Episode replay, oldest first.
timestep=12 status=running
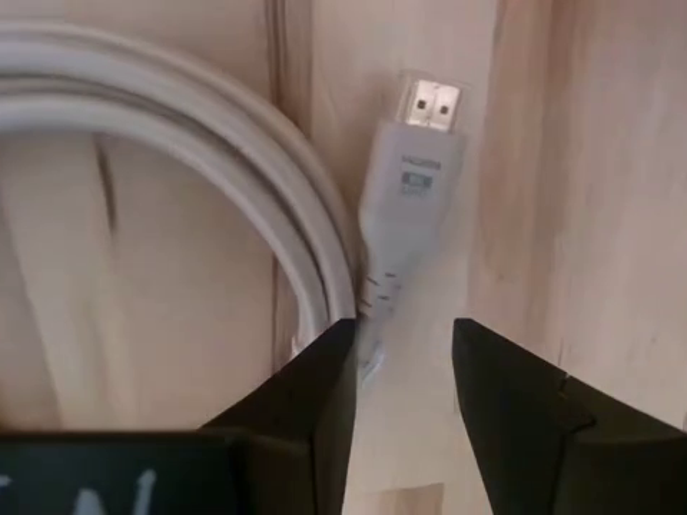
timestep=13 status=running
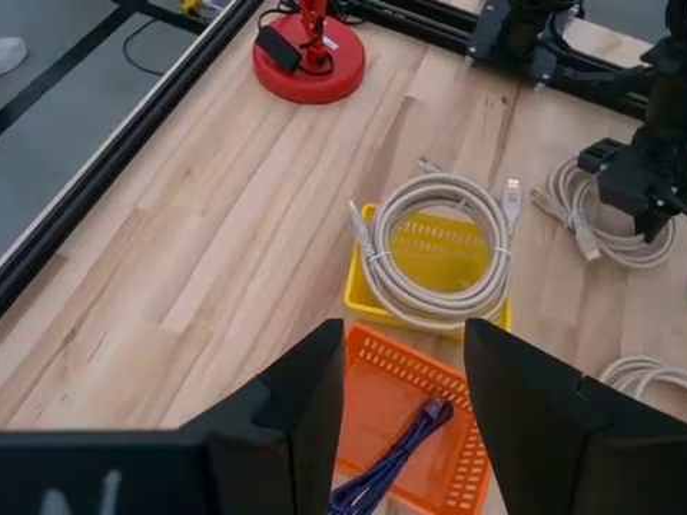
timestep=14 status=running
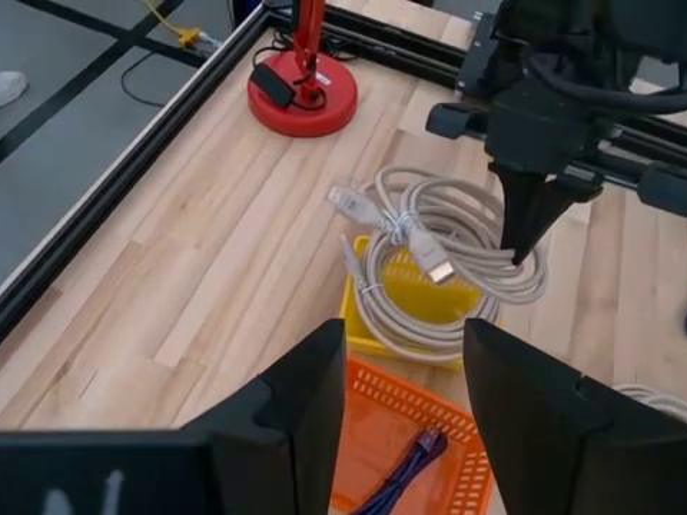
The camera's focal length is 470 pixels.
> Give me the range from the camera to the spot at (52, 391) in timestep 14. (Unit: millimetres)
About 422 mm.
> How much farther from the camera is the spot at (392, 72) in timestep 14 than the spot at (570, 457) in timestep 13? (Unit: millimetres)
640 mm.
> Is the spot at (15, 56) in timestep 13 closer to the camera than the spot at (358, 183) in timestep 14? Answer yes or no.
No.
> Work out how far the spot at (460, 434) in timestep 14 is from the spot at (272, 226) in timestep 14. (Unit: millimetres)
About 297 mm.
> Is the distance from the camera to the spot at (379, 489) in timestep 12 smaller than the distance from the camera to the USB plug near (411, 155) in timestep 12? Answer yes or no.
No.
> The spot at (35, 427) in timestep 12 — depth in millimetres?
About 128 mm.
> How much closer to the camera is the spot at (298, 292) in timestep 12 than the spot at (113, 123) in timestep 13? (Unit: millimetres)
1556 mm.
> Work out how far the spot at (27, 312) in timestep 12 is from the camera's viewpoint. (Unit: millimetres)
About 117 mm.
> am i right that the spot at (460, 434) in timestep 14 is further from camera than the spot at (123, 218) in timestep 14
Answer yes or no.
No.
